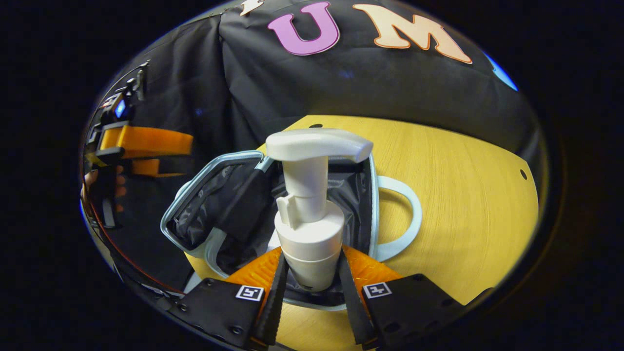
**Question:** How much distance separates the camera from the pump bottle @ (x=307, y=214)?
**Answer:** ~8.9cm

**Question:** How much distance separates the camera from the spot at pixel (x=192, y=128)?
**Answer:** ~63.9cm

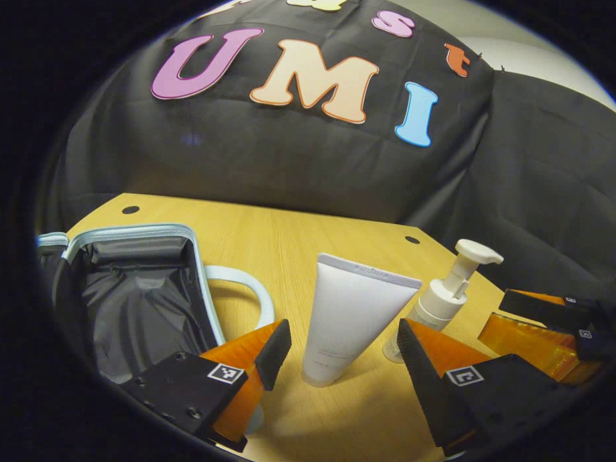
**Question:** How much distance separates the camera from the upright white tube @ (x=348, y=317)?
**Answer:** ~10.3cm

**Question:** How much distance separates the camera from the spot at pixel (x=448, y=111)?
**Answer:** ~53.9cm

